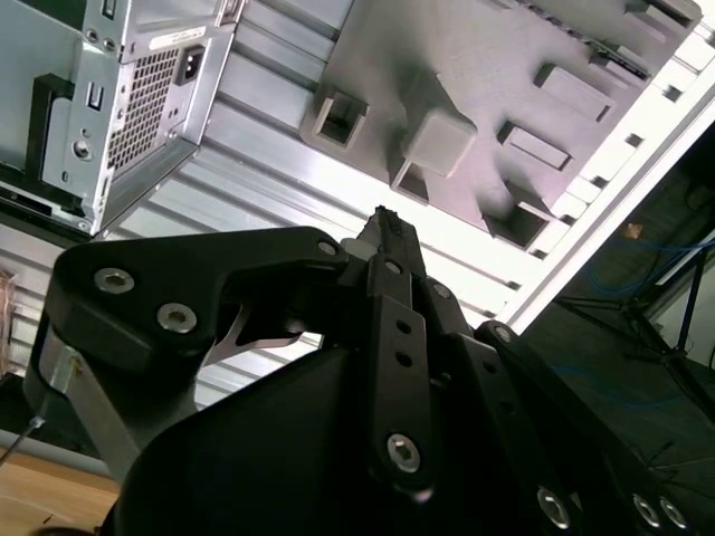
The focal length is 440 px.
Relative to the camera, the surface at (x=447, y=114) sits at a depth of 206 mm.
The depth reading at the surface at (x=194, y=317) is 78 mm.
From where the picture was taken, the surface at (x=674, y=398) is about 1637 mm away.
